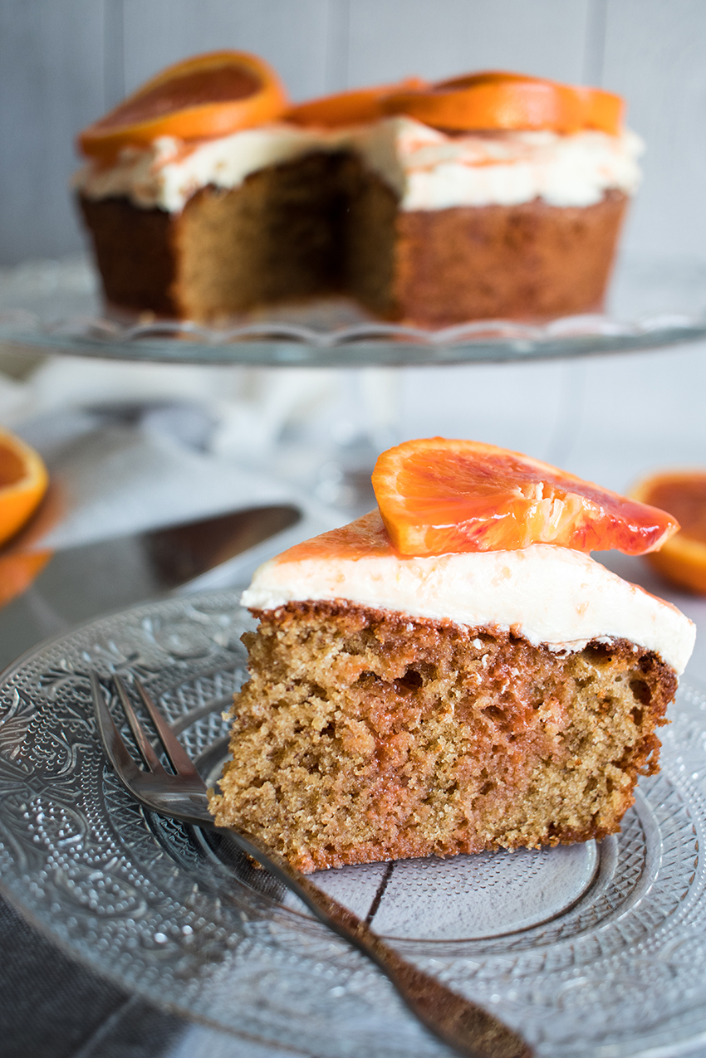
Prompt: which one closer to camera, the moist cake sponge at (433,737) or the whole cake at (355,196)?
Response: It's the moist cake sponge.

Prompt: From end to end, how long is the whole cake at (355,196)? In metres, please.
Response: I'd say 0.186 meters.

Prompt: Please report the distance between the lens and the white frosting layer at (392,160). In metres, please.
Response: The camera is 0.506 meters from the white frosting layer at (392,160).

Prompt: Length of the moist cake sponge at (433,737)? In metres, please.
Response: I'd put the moist cake sponge at (433,737) at 0.102 meters.

Prompt: What's the physical length of the white frosting layer at (392,160)? In metres, please.
Response: 0.183 meters end to end.

